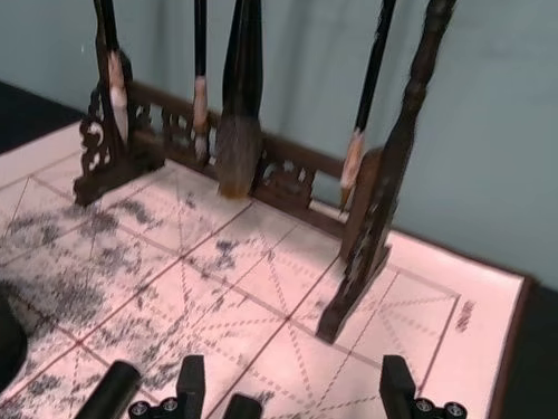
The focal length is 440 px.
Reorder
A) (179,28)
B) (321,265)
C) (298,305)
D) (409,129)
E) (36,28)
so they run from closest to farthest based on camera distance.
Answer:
(409,129)
(298,305)
(321,265)
(179,28)
(36,28)

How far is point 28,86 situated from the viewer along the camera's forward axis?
58.4 centimetres

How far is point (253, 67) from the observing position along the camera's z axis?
28.3 cm

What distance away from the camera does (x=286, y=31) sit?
40.6 centimetres

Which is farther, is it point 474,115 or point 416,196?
point 416,196

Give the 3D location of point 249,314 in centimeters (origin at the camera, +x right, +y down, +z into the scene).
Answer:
(-2.2, 7.8, 32.1)

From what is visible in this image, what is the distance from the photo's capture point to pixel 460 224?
1.288 feet

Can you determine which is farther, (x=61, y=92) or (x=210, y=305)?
(x=61, y=92)

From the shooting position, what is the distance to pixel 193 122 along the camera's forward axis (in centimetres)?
35.6

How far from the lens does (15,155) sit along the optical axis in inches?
18.11

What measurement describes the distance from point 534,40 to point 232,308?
291 mm

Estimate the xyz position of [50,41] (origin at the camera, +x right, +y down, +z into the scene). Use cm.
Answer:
(-27.5, -20.2, 53.3)

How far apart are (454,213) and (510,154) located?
0.068 metres

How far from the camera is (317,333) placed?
30.9 cm

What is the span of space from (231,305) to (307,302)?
59mm

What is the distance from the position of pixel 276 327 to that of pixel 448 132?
8.44 inches

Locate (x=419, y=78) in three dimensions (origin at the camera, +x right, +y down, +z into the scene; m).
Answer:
(0.077, -0.072, 0.245)

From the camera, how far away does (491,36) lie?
329mm

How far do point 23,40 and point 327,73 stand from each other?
399 millimetres

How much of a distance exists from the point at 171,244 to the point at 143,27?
0.251m

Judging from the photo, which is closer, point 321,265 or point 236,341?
point 236,341

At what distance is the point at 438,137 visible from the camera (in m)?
0.374

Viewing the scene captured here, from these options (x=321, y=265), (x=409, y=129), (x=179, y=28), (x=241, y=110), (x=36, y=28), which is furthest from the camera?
(x=36, y=28)
